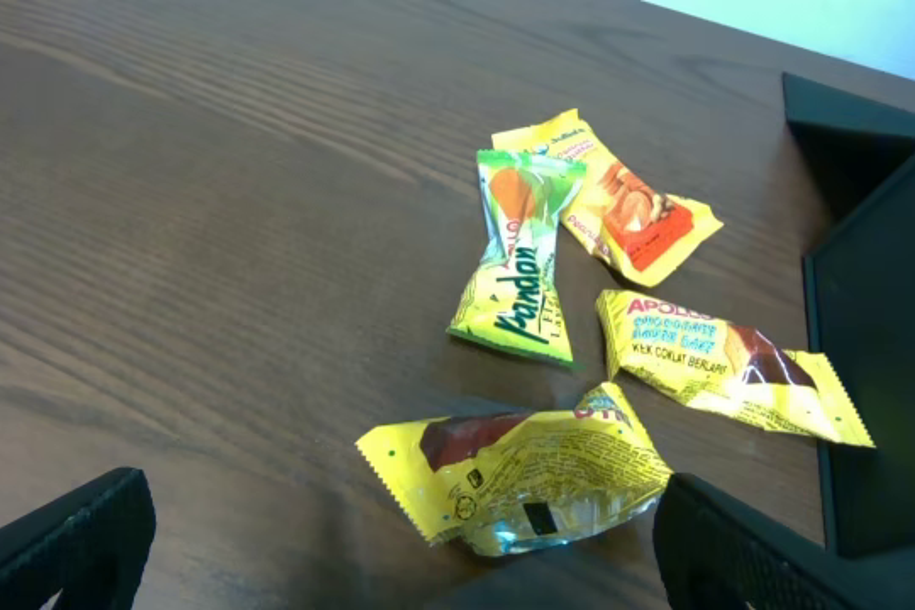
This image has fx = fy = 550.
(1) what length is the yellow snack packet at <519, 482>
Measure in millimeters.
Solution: 92mm
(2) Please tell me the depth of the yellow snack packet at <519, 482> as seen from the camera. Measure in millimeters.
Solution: 181mm
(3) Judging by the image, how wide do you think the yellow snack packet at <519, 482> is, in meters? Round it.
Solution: 0.05m
